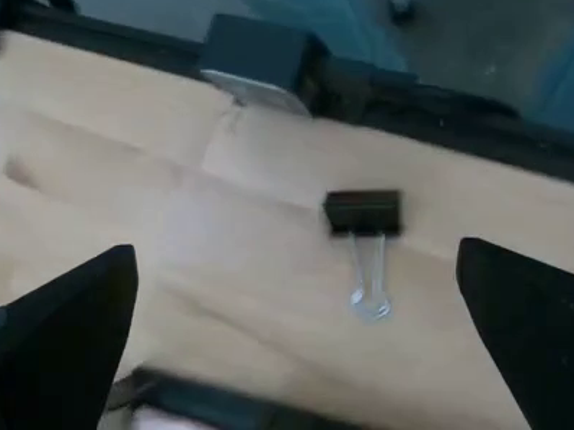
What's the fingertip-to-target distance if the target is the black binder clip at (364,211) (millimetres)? Around 101 mm
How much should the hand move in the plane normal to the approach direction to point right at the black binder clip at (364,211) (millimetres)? Right 39 mm, down 29 mm
